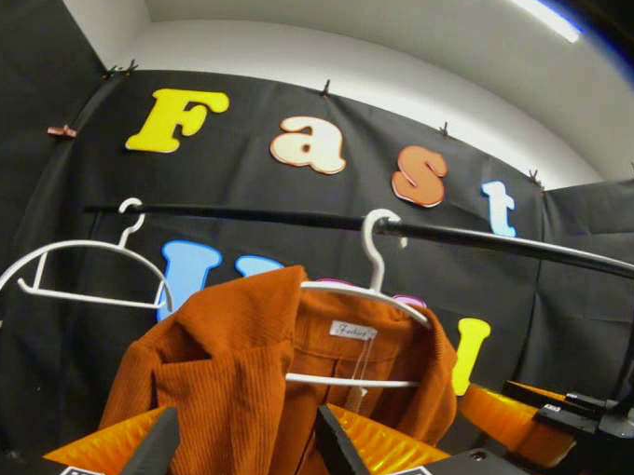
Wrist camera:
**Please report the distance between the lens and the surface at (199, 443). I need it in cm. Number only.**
15

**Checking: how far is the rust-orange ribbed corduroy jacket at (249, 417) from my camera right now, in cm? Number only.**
17

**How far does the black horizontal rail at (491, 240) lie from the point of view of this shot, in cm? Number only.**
26

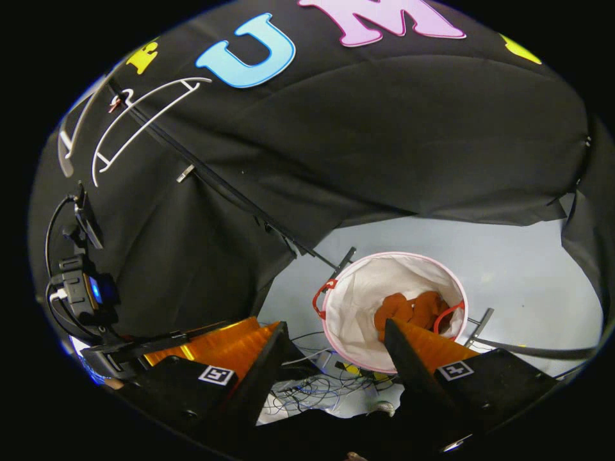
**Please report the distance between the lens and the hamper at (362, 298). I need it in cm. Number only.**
65

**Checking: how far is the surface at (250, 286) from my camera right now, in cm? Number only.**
125

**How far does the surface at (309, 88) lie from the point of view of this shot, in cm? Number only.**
43

